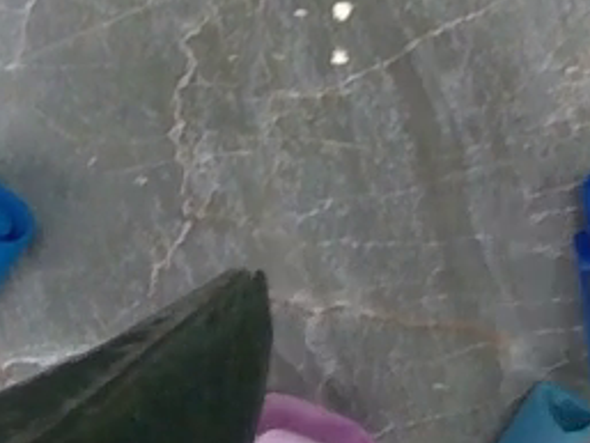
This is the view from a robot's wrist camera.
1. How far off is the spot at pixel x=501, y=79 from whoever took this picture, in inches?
~5.9 in
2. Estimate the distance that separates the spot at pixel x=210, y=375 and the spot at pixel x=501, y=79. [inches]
~2.5 in
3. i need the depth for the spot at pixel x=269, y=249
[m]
~0.174 m
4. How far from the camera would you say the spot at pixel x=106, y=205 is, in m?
~0.178 m
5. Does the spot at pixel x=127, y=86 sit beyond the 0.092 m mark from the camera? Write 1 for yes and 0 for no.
1
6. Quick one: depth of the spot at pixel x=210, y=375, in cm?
~12.0 cm
